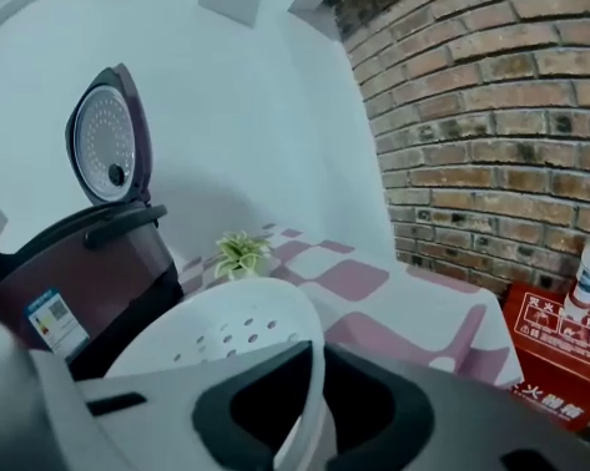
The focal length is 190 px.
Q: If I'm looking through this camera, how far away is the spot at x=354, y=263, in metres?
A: Approximately 0.242 metres
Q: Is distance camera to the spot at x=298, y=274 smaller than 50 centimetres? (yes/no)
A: Yes
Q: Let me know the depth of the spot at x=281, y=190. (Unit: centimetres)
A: Approximately 62.5 centimetres
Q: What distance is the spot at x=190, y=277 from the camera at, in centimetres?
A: Approximately 42.4 centimetres
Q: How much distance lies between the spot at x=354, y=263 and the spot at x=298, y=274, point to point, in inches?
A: Approximately 3.2 inches
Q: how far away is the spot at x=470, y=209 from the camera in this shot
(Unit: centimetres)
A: Approximately 35.0 centimetres
